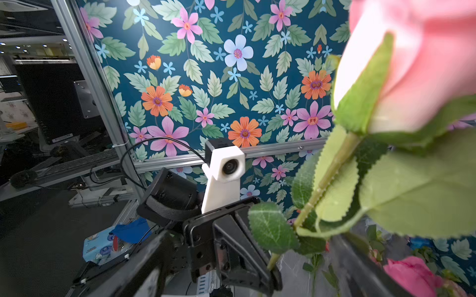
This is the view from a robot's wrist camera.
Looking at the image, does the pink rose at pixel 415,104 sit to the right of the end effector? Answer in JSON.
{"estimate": true}
